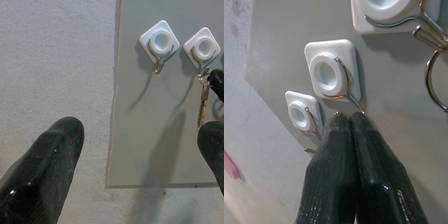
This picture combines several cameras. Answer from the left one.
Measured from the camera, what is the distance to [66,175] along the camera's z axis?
78 mm

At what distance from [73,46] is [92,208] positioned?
231 millimetres

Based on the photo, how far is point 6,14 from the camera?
224 mm

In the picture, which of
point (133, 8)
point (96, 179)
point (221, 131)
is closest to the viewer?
point (221, 131)

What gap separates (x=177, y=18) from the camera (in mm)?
237

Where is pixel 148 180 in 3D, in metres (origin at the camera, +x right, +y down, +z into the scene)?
(0.056, 0.104, 0.286)

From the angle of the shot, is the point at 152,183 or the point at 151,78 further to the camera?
the point at 152,183

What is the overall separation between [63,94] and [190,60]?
173 millimetres

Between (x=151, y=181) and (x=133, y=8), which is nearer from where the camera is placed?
(x=133, y=8)

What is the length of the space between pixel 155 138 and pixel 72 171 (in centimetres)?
20.0

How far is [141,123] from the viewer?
26.4cm

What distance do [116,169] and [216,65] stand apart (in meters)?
0.205

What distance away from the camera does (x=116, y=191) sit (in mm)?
285

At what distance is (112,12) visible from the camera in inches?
9.13

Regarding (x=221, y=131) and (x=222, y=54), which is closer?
(x=221, y=131)

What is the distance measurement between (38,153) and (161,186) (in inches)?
10.55

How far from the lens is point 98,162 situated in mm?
272

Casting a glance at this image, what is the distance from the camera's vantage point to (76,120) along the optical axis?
0.318 feet

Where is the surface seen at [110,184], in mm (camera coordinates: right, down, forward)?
(-2, 107, 282)

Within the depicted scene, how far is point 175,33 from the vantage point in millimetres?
240

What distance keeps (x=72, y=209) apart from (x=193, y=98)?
0.781 ft

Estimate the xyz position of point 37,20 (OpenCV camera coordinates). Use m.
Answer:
(-0.086, -0.106, 0.228)

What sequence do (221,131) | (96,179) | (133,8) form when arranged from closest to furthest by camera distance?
(221,131), (133,8), (96,179)
